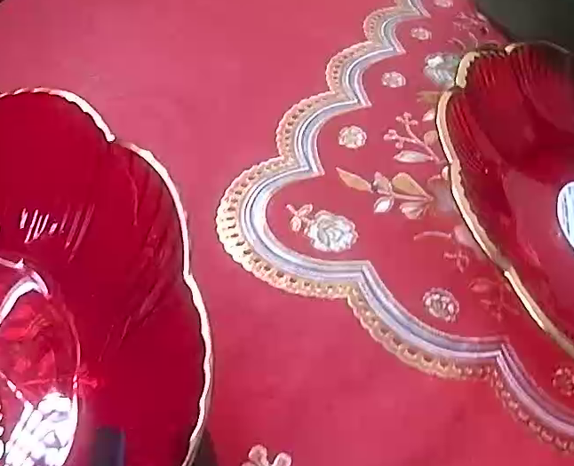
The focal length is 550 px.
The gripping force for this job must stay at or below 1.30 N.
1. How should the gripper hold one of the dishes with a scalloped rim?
Gently, without squeezing hard
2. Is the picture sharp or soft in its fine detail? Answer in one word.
Soft
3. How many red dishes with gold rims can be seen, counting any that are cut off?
There are two red dishes with gold rims.
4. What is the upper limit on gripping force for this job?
1.30 N
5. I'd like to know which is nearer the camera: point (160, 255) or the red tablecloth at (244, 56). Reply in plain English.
I'd say point (160, 255).
